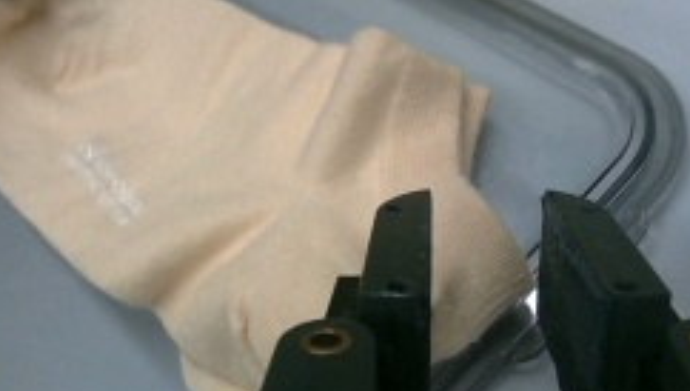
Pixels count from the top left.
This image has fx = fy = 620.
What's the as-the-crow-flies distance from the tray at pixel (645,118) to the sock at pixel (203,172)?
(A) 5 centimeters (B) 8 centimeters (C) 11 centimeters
C
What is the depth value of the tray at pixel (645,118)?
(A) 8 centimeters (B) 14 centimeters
B
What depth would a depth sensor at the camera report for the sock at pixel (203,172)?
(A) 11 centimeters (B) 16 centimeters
B
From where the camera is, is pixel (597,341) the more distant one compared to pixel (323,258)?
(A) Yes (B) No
B
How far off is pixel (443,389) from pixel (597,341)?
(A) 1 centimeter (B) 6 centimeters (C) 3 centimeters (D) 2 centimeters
B
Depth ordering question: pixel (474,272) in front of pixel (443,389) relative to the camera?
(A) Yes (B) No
A
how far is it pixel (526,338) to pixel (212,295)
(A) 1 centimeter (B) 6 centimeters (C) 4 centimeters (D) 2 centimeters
B
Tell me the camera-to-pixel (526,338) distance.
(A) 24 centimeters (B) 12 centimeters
B
